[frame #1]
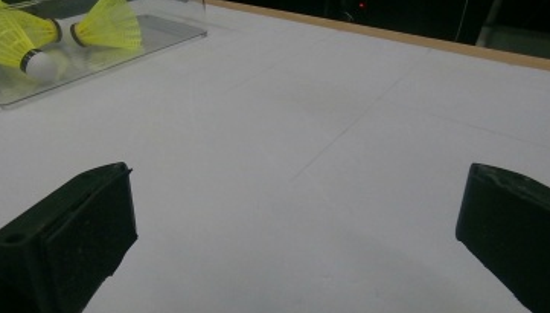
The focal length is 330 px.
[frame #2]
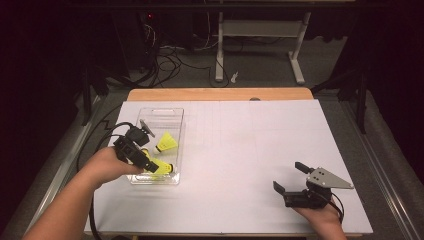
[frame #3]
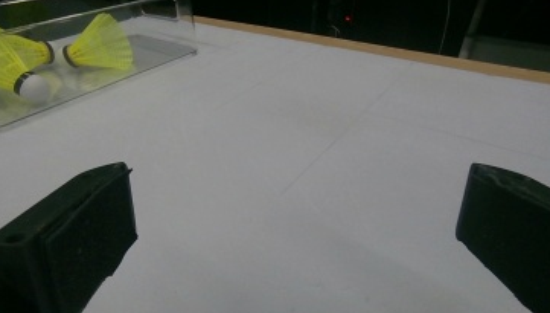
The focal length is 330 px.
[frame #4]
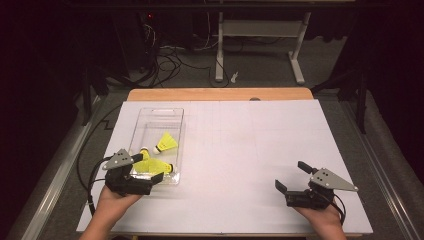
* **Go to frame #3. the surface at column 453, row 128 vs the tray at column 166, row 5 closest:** surface at column 453, row 128
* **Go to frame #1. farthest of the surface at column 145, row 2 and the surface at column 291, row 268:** surface at column 145, row 2
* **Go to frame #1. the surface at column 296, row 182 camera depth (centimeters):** 21.0
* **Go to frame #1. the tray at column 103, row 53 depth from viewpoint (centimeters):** 33.7
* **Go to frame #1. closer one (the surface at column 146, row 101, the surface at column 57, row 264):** surface at column 57, row 264
